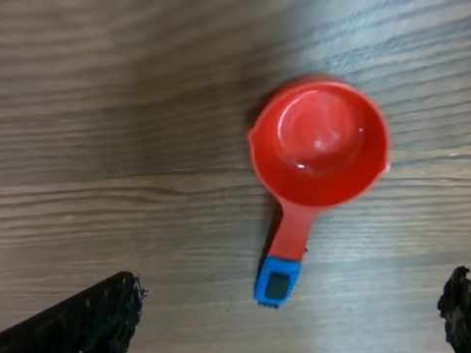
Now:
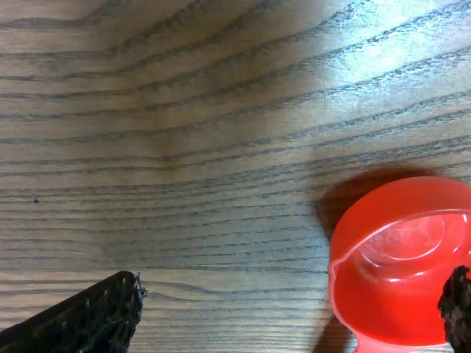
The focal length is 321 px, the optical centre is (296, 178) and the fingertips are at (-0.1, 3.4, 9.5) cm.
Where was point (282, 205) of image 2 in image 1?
[226, 117]
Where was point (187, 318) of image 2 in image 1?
[164, 217]
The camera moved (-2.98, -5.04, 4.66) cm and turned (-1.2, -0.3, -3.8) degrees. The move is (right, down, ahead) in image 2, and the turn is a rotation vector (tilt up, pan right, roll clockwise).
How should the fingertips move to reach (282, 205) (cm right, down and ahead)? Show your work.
Same point in image 1: (226, 117)
Lens distortion: small
Without the rotation = (226, 117) rotated by (1.2, 0.3, 3.8) degrees = (232, 106)
Shift in y = 106 − 205 = -99 px
Pixels from centre = 106 − 178 = -72 px
Depth = (focal length × move down − pixels from centre × move ahead) ÷ shift = (321 × (-5.04) − (-72) × 4.66) ÷ (-99) = (-1617.84 − (-335.52)) ÷ (-99) = -1282.32 ÷ (-99) = 13.0 cm
Right of the camera = (x − centre x) × depth ÷ focal length = (282 − 296) × 13.0 ÷ 321 = -0.6 cm
Down from the camera = (y − centre y) × depth ÷ focal length = (205 − 178) × 13.0 ÷ 321 = 1.1 cm
From the fingertips = (right, down, depth) − fingertips = (-0.6, 1.1, 13.0) − (-0.1, 3.4, 9.5) = (-0.5, -2.3, 3.5) cm
Is that point where the fingertips would close? no
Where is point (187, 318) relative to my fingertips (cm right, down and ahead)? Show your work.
Same point in image 1: (164, 217)
Lens distortion: small
Without the rotation = (164, 217) rotated by (1.2, 0.3, 3.8) degrees = (164, 201)
Shift in y = 201 − 318 = -117 px
Pixels from centre = 201 − 178 = 23 px
Depth = (focal length × move down − pixels from centre × move ahead) ÷ shift = (321 × (-5.04) − 23 × 4.66) ÷ (-117) = (-1617.84 − 107.18) ÷ (-117) = -1725.02 ÷ (-117) = 14.7 cm
Right of the camera = (x − centre x) × depth ÷ focal length = (187 − 296) × 14.7 ÷ 321 = -5.0 cm
Down from the camera = (y − centre y) × depth ÷ focal length = (318 − 178) × 14.7 ÷ 321 = 6.4 cm
From the fingertips = (right, down, depth) − fingertips = (-5.0, 6.4, 14.7) − (-0.1, 3.4, 9.5) = (-4.9, 3.0, 5.2) cm
Is that point where the fingertips would close? no
